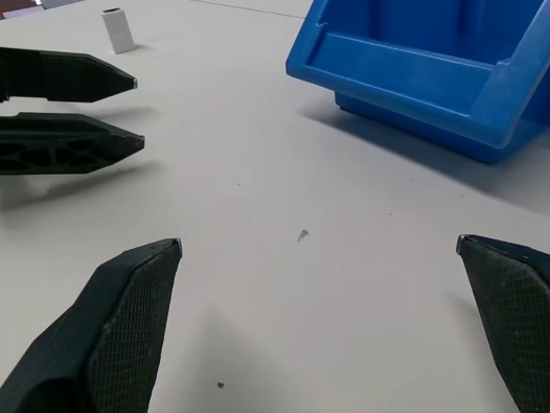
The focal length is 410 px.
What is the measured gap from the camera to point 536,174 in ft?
0.552

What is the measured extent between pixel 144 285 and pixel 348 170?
12.8 centimetres

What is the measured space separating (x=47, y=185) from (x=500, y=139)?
20.3 cm

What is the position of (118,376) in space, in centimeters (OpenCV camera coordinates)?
(-2.5, 2.7, 6.5)

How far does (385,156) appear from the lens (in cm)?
19.4

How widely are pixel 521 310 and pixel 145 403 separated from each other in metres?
0.073

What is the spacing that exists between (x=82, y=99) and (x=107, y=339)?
0.231 meters

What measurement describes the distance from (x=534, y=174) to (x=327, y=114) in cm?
10.8

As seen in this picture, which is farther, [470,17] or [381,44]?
[470,17]

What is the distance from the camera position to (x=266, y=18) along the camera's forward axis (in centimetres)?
41.2

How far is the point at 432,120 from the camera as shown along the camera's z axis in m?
0.160

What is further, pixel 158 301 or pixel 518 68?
pixel 518 68

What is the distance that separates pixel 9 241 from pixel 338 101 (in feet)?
0.572

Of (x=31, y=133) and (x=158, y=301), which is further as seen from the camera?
(x=31, y=133)

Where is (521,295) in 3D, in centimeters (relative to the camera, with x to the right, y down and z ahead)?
(4.6, 1.7, 7.5)

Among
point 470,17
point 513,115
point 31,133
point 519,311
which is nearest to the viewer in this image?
point 519,311

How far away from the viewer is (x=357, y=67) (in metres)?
0.187

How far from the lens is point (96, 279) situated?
0.248 feet

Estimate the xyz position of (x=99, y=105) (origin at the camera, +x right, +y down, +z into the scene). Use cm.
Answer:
(-11.8, -6.8, 27.8)

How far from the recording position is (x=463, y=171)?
175 millimetres

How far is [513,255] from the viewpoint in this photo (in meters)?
0.080

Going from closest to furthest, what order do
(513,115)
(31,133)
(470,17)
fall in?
(513,115) → (31,133) → (470,17)

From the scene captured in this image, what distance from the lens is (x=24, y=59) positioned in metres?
0.233
